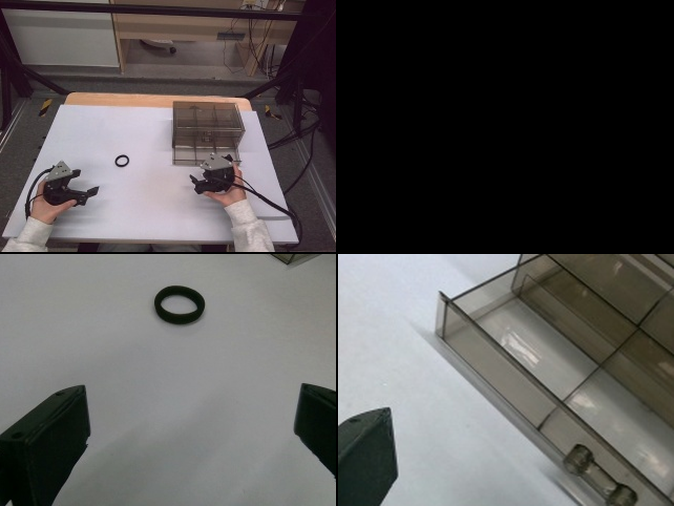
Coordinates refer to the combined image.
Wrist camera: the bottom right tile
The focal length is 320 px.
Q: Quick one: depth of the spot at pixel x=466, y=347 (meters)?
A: 0.166 meters
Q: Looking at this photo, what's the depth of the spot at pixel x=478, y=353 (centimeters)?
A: 16.1 centimeters
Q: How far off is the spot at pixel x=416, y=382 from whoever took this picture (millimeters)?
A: 160 millimeters
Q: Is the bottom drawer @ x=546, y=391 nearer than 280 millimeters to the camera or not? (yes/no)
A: Yes
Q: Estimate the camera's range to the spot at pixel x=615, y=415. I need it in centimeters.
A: 18.3 centimeters
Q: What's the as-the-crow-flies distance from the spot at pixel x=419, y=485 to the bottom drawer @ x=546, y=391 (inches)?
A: 2.6 inches
